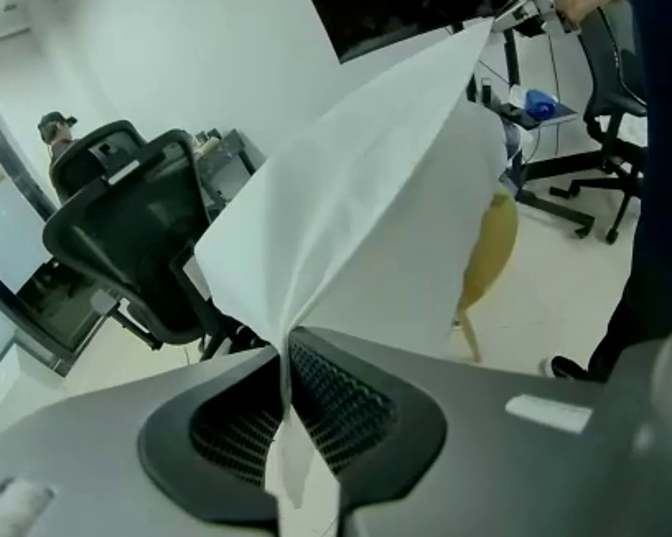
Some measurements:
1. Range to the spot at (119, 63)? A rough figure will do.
Maybe 966 millimetres.
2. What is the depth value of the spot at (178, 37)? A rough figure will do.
It's roughly 880 millimetres from the lens.
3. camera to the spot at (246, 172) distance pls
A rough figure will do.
It's roughly 1607 millimetres from the lens.
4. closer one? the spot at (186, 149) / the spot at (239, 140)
Should be the spot at (186, 149).
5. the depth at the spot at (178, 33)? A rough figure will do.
About 863 millimetres from the camera.
